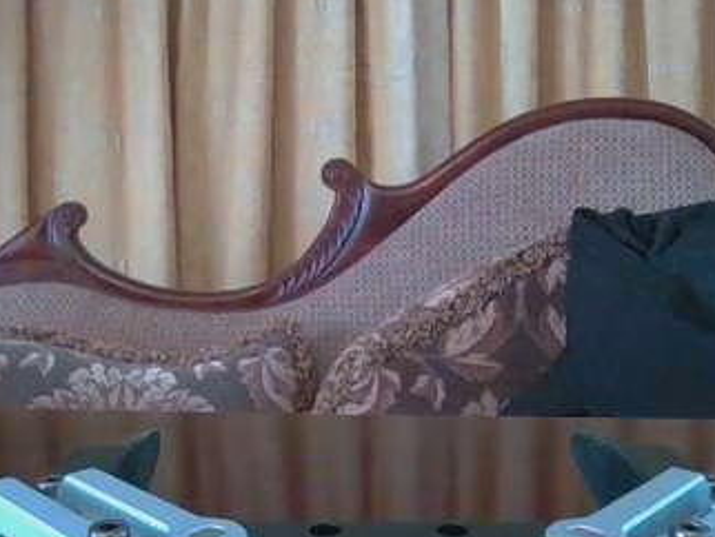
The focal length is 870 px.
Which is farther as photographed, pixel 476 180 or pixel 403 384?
pixel 476 180

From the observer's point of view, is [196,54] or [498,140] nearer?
[498,140]

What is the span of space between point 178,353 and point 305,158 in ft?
2.68

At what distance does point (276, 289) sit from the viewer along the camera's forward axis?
68.39 inches

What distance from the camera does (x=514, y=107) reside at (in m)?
2.18

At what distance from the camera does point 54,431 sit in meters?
0.52

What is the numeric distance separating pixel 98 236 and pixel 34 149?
11.62 inches

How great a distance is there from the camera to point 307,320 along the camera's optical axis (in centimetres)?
166.3

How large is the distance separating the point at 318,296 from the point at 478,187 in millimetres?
374

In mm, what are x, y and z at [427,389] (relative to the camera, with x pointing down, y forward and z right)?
(195, 1418, 112)

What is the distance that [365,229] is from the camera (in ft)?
5.67

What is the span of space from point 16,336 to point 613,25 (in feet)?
5.19

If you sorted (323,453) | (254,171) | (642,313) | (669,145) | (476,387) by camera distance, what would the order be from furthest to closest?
1. (254,171)
2. (669,145)
3. (476,387)
4. (642,313)
5. (323,453)

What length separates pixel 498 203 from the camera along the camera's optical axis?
164.3cm

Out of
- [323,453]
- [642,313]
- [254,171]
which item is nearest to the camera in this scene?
[323,453]

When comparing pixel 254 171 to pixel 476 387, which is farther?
pixel 254 171

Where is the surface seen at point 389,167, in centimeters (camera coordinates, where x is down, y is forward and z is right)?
(-25.7, 219.8, 8.0)

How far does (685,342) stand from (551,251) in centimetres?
46.4

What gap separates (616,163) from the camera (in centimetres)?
162.2

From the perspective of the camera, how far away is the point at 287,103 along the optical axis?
2246 mm

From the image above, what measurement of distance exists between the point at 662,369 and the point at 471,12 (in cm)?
141.9

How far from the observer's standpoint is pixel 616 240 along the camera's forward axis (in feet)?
3.82

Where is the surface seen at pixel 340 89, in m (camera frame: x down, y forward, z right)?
(-0.453, 2.188, -0.043)
